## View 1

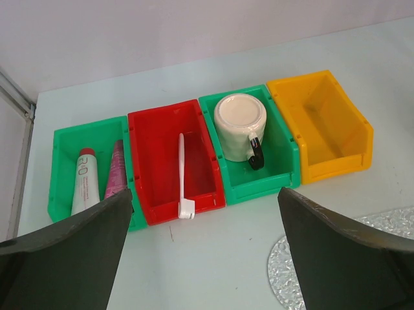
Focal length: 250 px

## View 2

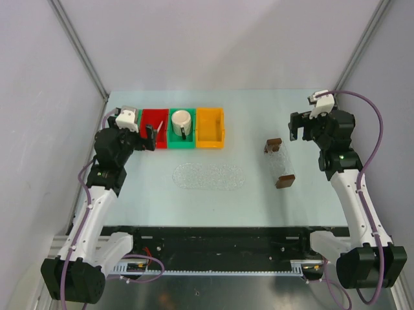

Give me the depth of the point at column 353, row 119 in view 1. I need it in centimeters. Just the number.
41.2
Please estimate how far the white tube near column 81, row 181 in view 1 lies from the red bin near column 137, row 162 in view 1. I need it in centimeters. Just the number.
10.7
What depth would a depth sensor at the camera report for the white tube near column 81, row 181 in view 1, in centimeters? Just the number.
40.5
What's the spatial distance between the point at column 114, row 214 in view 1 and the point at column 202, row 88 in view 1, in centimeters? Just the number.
47.7
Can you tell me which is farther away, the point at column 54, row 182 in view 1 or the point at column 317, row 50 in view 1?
point at column 317, row 50 in view 1
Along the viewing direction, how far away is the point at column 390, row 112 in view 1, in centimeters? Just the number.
49.8
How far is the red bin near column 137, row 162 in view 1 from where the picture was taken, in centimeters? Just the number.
37.7
